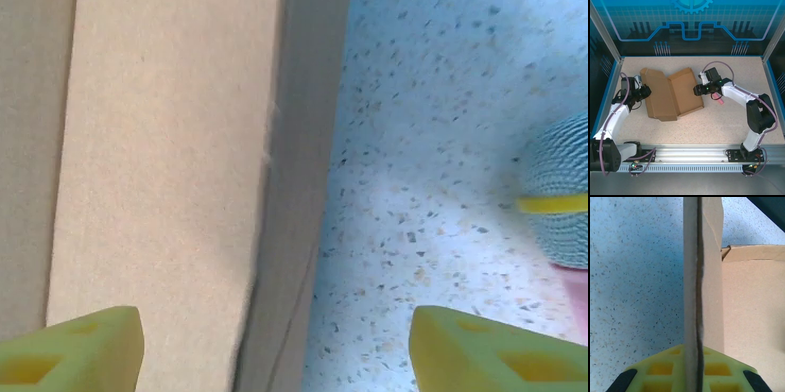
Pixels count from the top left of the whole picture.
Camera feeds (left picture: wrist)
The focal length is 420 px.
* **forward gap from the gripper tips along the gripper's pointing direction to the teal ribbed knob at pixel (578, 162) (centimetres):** 5
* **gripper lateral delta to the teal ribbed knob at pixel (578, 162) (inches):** 4 to the right
